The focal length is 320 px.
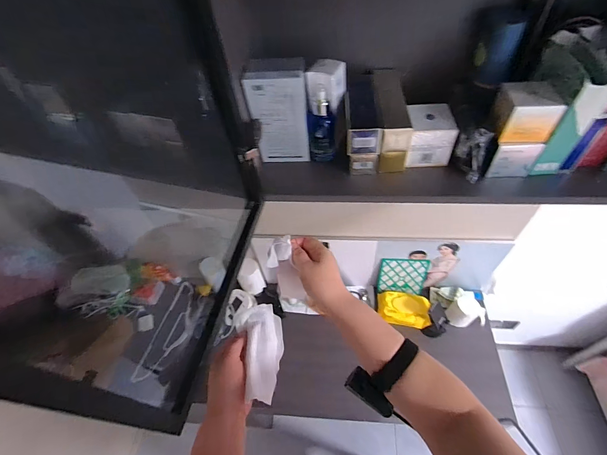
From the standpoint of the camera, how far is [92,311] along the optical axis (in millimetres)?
1263

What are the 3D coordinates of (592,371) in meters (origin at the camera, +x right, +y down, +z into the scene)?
(1.502, 0.750, 1.594)

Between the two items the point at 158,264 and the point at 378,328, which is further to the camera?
the point at 158,264

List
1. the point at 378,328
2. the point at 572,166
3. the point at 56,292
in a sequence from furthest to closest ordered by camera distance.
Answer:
1. the point at 56,292
2. the point at 572,166
3. the point at 378,328

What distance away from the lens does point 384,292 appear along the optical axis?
128.3 centimetres

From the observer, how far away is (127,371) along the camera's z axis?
1255mm

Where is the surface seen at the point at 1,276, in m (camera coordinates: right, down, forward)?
(-1.203, 0.195, 1.300)

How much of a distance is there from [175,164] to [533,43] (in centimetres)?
82.5

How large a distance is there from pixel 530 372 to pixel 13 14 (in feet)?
8.357

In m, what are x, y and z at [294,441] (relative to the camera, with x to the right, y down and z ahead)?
(-0.047, 1.154, 1.707)

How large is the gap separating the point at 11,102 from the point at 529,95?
946mm

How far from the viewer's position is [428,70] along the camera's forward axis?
0.571 m

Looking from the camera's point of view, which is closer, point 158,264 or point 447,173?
point 447,173

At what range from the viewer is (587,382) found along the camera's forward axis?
1.638 meters

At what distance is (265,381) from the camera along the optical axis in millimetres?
471

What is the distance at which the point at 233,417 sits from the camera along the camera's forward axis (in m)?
0.426

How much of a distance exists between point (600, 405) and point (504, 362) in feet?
1.477

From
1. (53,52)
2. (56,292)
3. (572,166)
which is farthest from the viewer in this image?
(56,292)

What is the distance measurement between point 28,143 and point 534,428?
255.7 cm

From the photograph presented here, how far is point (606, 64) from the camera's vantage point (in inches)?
16.32

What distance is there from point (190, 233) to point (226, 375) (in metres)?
1.057

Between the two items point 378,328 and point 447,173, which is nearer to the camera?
point 378,328

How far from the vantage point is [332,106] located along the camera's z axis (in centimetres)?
55.2
